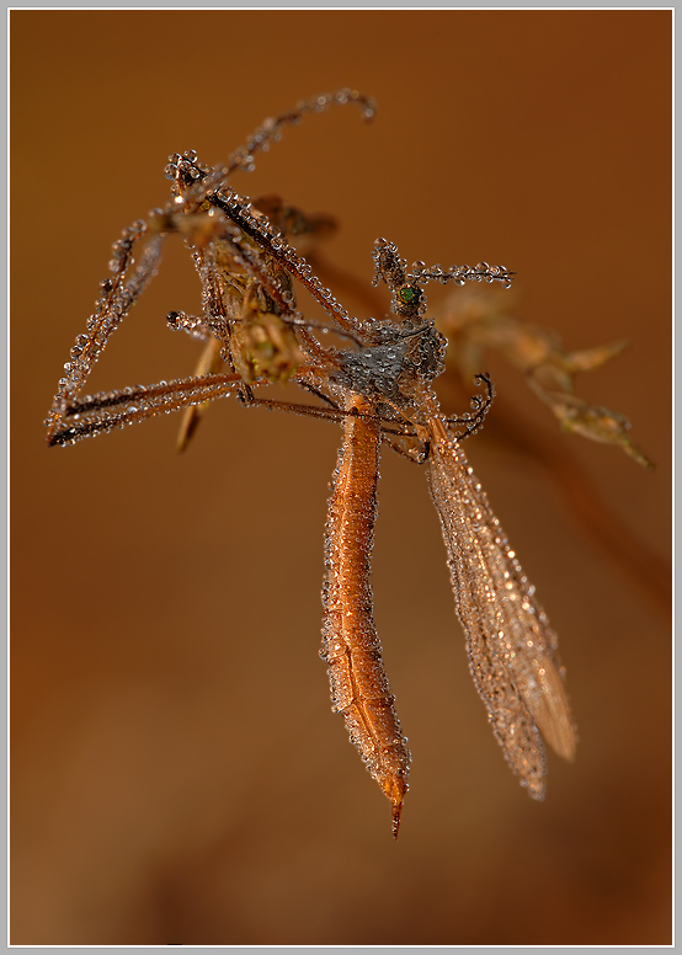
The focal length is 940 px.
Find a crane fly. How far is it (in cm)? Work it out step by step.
Position in the image: (366, 416)
Edge pixels: (169, 164), (544, 773)
Size in the image = √((544 - 169)² + (773 - 164)²) = 715 px
Real size ≈ 2.7 cm
Distance = focal length · real size / size in the image = 940 · 2.7 / 715 = 3.5 cm
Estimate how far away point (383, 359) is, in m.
0.037
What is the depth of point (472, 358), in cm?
4.8
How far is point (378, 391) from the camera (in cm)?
3.7
